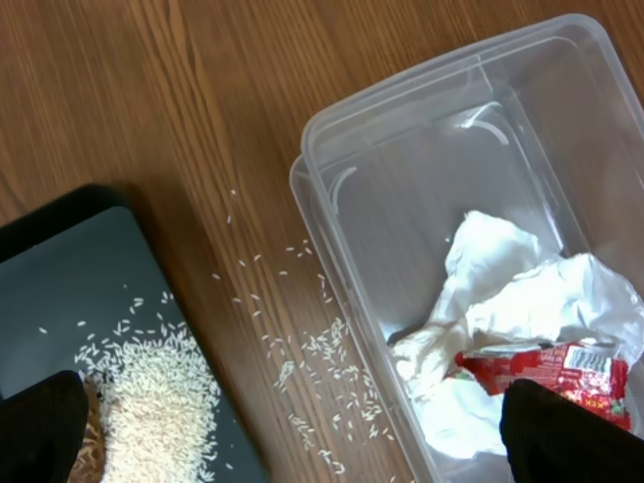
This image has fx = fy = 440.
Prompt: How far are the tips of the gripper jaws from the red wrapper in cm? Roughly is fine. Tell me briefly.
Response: The gap between the jaw tips and the red wrapper is about 26cm.

